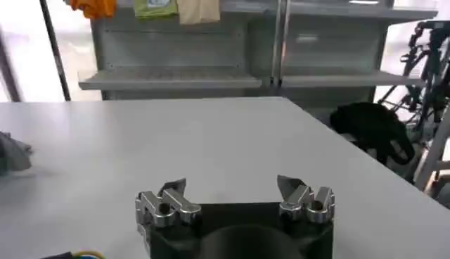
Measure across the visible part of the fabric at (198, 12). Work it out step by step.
Actual size: about 18.6 cm
Edges: (178, 12), (219, 12)
Size in pixels = 219 - 178 = 41 px
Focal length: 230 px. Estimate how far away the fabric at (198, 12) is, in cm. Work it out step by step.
Distance = focal length * actual size / size in pixels = 230 * 18.6 / 41 = 104.3 cm
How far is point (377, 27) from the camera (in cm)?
160.9
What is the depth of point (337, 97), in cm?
174.0
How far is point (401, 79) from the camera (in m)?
1.432
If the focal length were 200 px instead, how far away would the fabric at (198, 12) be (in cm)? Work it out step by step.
Distance = focal length * actual size / size in pixels = 200 * 18.6 / 41 = 90.7 cm
